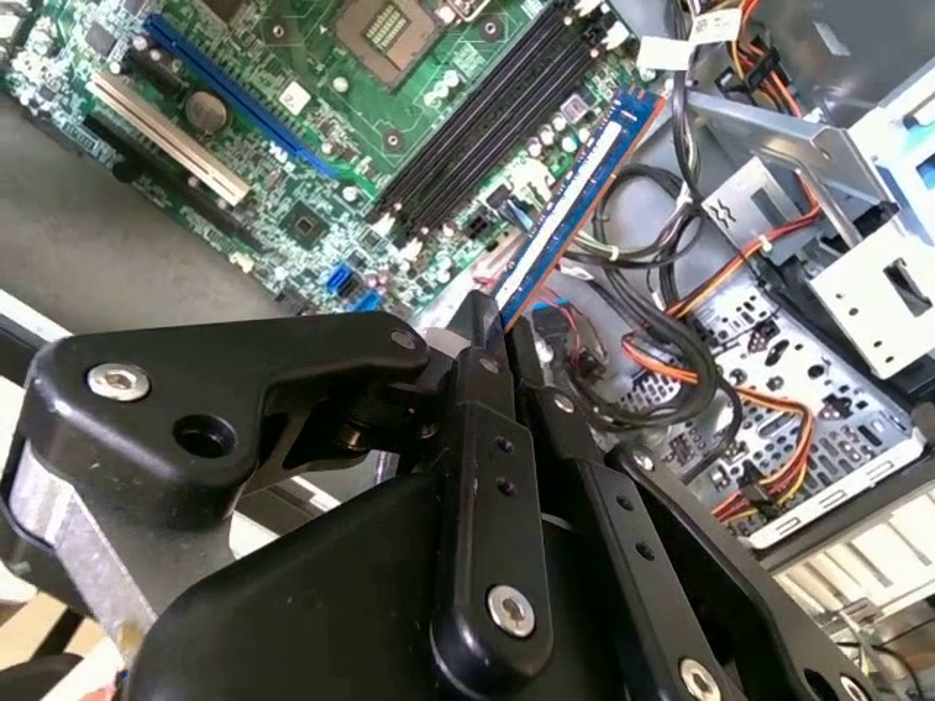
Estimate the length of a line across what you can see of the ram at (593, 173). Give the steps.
Actual size ≈ 6.4 cm
Edges: (502, 319), (644, 92)
Size in the image = sqrt((644 - 502)^2 + (319 - 92)^2) = 268 px
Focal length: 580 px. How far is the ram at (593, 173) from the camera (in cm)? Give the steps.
Depth = focal length * actual size / size in the image = 580 * 6.4 / 268 = 13.9 cm
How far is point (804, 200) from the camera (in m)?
0.30
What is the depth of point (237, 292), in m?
0.34
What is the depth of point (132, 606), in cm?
6.1
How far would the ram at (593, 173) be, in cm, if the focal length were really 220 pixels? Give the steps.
Depth = focal length * actual size / size in the image = 220 * 6.4 / 268 = 5.3 cm
